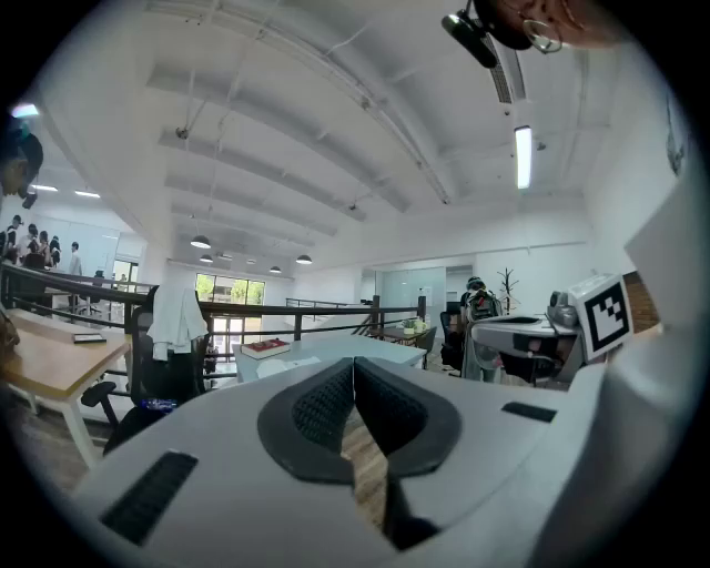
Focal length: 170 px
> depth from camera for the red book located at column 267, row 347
92.0 cm
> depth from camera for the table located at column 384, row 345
137.0 cm
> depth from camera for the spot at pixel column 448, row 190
312.2 cm
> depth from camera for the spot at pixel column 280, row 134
222.4 cm
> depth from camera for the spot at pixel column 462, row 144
208.1 cm
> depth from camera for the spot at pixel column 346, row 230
598.2 cm
